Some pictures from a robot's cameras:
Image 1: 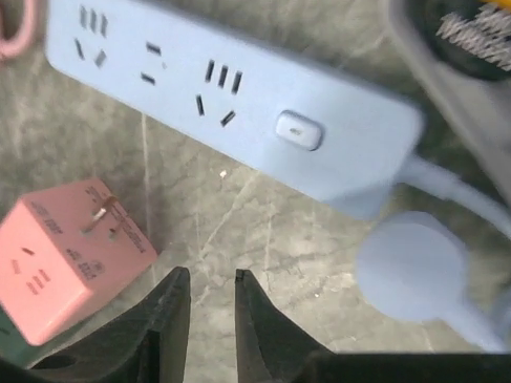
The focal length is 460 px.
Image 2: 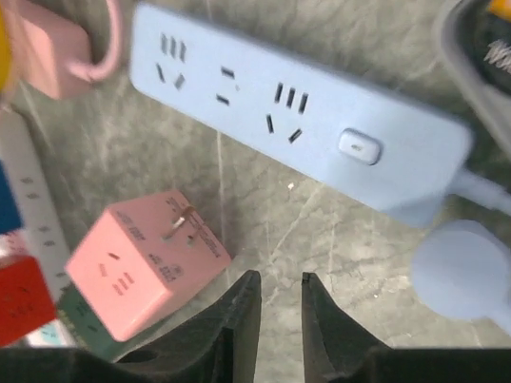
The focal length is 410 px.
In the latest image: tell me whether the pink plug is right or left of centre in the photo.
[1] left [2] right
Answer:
1
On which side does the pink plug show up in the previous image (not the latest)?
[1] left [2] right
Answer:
1
